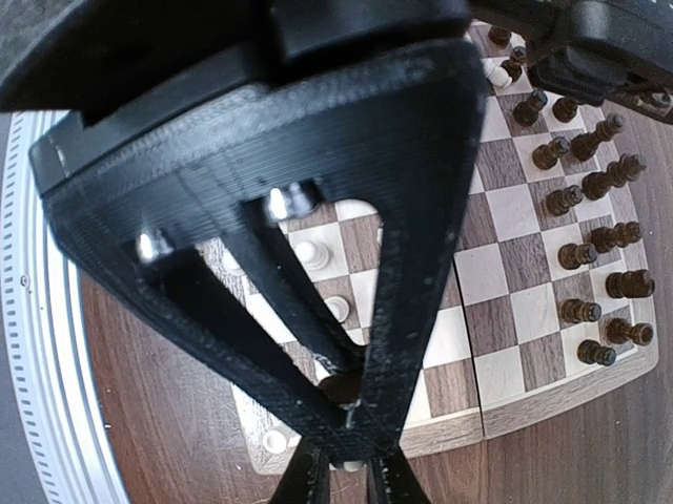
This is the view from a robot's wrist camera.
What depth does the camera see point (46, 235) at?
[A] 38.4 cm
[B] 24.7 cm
[B]
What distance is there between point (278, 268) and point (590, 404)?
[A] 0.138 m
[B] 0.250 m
[B]
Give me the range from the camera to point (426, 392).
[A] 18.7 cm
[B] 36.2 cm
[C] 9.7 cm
[A]
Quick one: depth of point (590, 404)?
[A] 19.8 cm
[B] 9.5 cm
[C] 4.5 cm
[A]
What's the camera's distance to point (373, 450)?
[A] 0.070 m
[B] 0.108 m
[A]
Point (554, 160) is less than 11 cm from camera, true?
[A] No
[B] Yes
[A]
